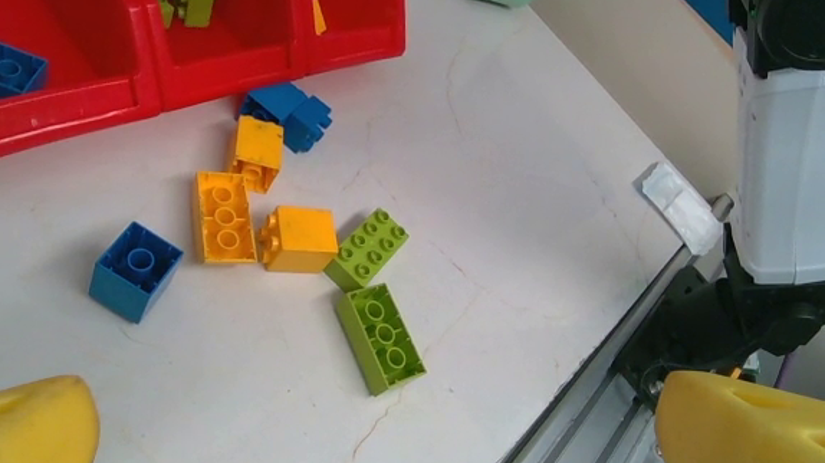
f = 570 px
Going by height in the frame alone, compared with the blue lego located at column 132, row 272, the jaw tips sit lower.
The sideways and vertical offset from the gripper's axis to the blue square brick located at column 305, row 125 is 1.9 inches left and 2.4 inches down.
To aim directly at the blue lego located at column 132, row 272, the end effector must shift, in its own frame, down.
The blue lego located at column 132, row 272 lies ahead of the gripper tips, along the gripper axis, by 6.8 inches.
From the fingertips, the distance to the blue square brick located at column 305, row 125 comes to 13.0 inches.
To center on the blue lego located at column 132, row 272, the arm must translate left.
